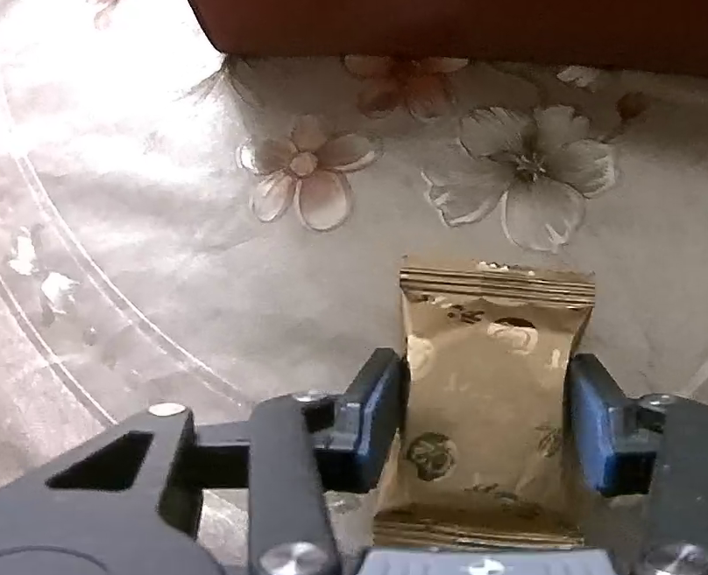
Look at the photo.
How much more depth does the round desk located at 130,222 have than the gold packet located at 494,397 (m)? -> Roughly 0.053m.
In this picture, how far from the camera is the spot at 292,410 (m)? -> Roughly 0.106m from the viewpoint.
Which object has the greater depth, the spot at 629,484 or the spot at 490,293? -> The spot at 490,293.
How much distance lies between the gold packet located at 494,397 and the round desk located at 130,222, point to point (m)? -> It's about 0.120m.
